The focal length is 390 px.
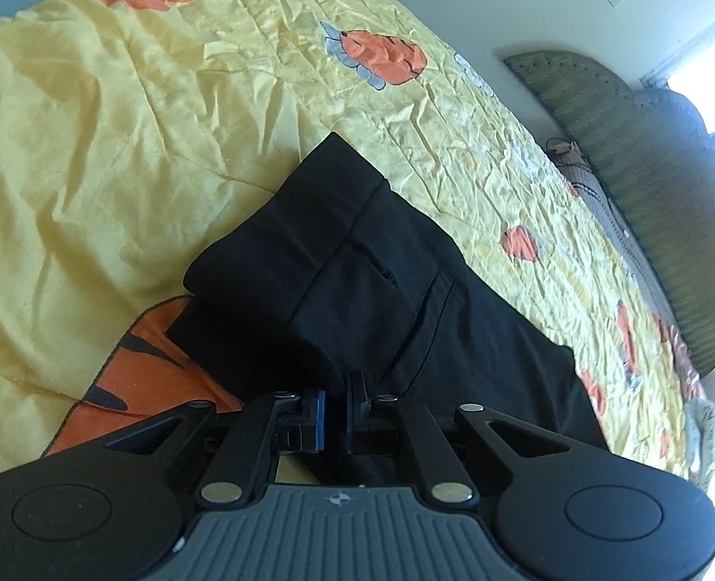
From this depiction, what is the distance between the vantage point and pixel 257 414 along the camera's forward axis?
93 millimetres

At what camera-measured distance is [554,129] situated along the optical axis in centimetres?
129.6

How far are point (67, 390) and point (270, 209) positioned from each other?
11.8cm

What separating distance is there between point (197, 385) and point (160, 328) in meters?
0.027

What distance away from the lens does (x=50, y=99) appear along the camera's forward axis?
135mm

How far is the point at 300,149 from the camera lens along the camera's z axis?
0.789 feet

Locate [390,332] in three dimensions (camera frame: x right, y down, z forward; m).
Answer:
(0.016, 0.020, 0.191)

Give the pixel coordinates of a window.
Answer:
(710, 92)

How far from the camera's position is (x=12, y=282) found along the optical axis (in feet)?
0.346

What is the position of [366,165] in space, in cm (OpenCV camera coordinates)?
(0.6, -7.5, 22.9)

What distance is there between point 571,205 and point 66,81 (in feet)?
2.479

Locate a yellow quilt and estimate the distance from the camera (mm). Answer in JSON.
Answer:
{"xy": [80, 144], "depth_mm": 142}

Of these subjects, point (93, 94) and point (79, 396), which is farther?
point (93, 94)

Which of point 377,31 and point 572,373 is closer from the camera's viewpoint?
point 572,373

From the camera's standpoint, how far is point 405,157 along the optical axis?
1.071 ft

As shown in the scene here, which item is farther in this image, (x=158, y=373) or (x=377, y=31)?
(x=377, y=31)

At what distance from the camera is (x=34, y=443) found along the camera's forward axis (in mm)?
94

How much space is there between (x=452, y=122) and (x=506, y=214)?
0.127 metres

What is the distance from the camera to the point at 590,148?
4.146ft
